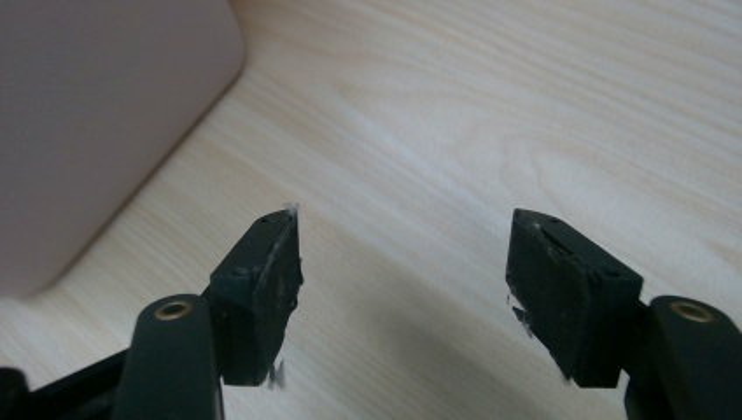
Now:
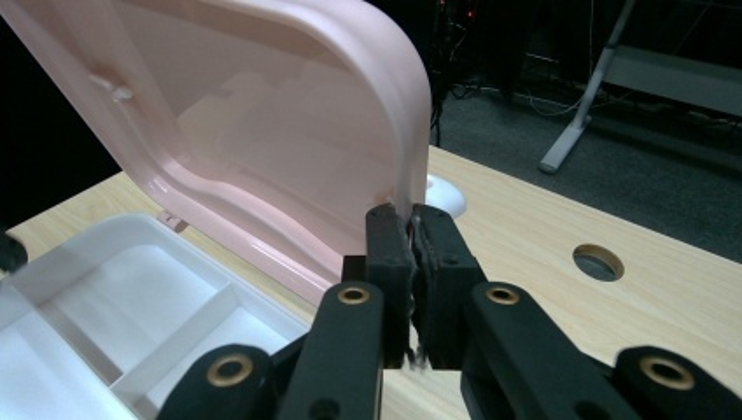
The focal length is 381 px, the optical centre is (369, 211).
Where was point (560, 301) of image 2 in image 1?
out of view
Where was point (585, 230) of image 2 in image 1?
out of view
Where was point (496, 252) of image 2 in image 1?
out of view
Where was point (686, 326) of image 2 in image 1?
out of view
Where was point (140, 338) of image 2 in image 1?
out of view
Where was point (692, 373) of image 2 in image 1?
on the gripper
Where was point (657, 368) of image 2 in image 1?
on the gripper
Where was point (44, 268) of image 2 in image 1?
out of view
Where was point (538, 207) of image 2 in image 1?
out of view
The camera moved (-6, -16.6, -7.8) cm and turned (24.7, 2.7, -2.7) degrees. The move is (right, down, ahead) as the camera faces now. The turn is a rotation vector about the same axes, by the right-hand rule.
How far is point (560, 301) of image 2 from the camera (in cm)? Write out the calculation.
In image 1: out of view, so can't triangulate
Estimated depth ≈ 35.6 cm
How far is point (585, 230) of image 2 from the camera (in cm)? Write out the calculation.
In image 1: out of view, so can't triangulate
Estimated depth ≈ 42.1 cm
